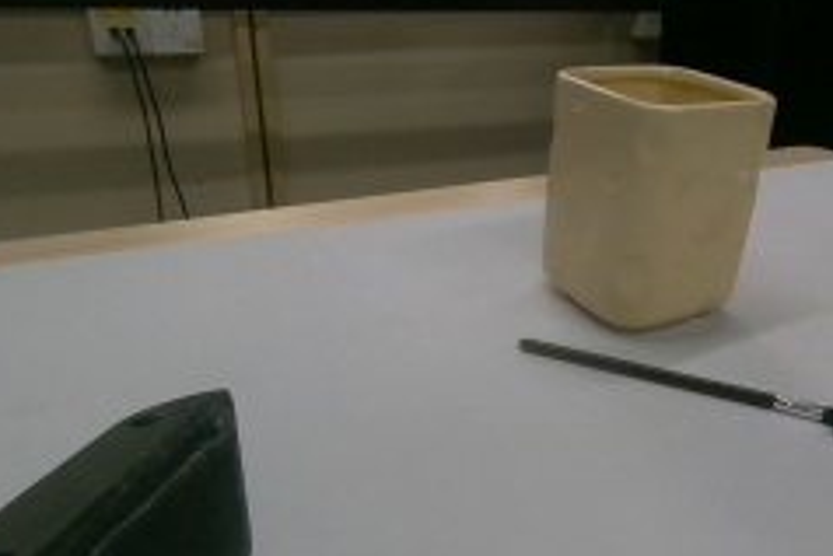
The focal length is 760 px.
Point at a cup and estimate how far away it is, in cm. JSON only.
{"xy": [659, 127], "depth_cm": 31.1}
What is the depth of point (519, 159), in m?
1.784
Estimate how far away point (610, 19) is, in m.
1.733
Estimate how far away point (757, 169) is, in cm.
35.0
